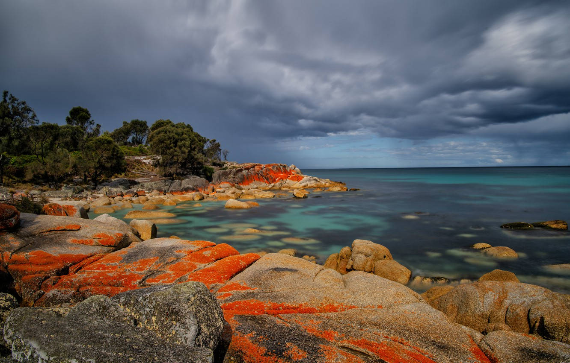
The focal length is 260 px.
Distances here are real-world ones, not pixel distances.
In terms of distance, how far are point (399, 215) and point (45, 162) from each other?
157 feet

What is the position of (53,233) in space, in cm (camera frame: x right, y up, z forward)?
(-750, -170, 857)

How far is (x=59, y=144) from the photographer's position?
1784 inches

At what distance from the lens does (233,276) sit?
7.38 m

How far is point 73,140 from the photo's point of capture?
54.3 m

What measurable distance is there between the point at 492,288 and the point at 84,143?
6278 centimetres

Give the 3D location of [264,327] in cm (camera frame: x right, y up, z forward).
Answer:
(-36, -257, 464)

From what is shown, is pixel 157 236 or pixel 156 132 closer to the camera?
pixel 157 236

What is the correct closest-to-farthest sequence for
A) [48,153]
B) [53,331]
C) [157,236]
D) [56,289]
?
1. [53,331]
2. [56,289]
3. [157,236]
4. [48,153]

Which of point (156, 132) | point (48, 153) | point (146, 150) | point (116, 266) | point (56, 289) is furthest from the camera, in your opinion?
point (146, 150)

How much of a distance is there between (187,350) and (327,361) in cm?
200

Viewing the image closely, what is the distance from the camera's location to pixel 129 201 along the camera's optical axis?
1346 inches

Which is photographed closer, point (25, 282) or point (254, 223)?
point (25, 282)

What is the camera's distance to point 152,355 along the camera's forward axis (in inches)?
111

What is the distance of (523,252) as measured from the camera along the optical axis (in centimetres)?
1677

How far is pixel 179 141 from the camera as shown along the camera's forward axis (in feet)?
169

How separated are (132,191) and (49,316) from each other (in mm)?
43631

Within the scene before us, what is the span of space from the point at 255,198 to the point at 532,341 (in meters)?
41.2

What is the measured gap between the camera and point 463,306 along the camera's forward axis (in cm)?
731

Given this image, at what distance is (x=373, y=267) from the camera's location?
1221cm

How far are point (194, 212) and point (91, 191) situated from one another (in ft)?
65.6

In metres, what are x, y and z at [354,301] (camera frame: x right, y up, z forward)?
(1.63, -2.84, 6.23)

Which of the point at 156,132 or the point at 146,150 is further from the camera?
the point at 146,150
